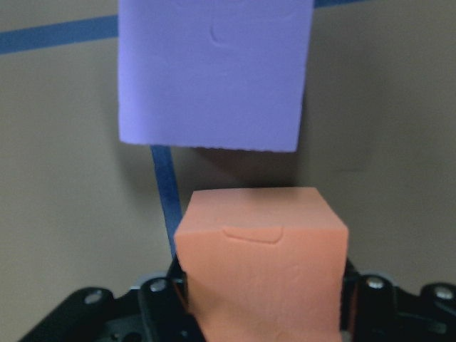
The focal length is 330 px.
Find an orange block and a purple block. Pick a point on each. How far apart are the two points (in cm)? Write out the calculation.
Orange block: at (261, 252), depth ≈ 10.8 cm
Purple block: at (212, 69), depth ≈ 10.3 cm
Difference in the image plane ≈ 6.0 cm
Depth difference = 10.8 − 10.3 = 0.5 cm
Straight-line distance = √(difference in the image plane² + depth difference²) = √(6.0² + 0.5²) = 6.0 cm
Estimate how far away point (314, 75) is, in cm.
16.4
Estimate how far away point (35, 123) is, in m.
0.17
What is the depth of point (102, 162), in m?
0.17
